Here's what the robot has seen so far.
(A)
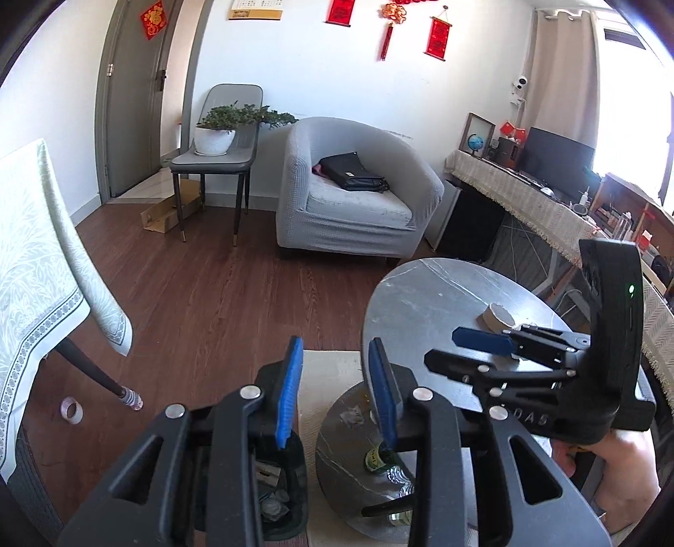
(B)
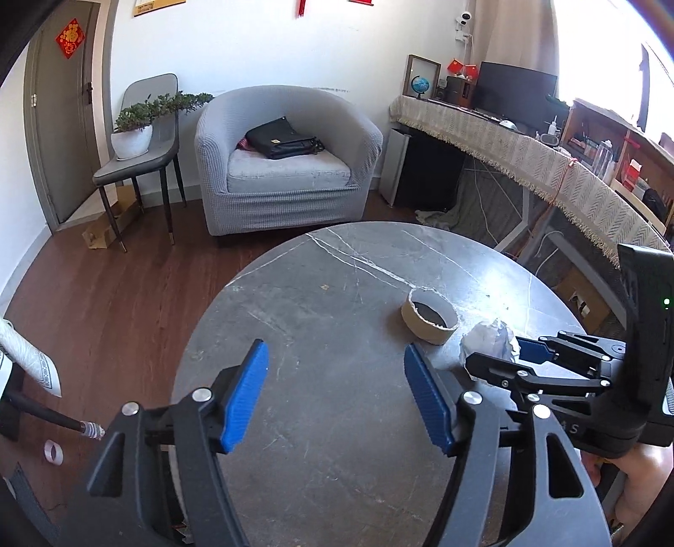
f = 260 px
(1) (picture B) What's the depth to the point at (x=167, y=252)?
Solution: About 100.1 centimetres.
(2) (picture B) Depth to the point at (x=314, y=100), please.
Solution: About 105.6 centimetres.
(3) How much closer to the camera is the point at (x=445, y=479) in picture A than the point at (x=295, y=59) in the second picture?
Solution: 94.5 centimetres.
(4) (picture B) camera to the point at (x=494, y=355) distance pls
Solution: About 15.4 centimetres.
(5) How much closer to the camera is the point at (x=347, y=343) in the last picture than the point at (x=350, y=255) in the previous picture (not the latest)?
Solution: 116.4 centimetres.
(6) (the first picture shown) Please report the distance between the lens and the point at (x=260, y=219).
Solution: About 149.6 centimetres.
